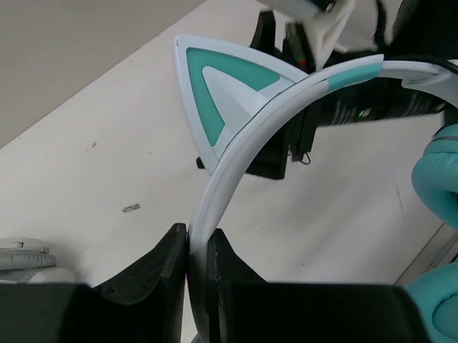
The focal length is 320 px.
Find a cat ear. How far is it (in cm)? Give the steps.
Pixel: (227, 80)
Edges: (174, 42), (251, 118)
Size in pixels = sqrt((251 - 174)^2 + (118 - 42)^2) = 108 px
Real size: about 4.2 cm
Distance from the camera = focal length * real size / size in pixels = 320 * 4.2 / 108 = 12.4 cm
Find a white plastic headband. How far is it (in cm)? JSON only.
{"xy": [256, 104], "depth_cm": 12.1}
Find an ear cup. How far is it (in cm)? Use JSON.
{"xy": [441, 173], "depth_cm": 15.2}
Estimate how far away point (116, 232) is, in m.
0.542
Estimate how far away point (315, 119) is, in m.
0.241
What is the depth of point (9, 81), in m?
0.575
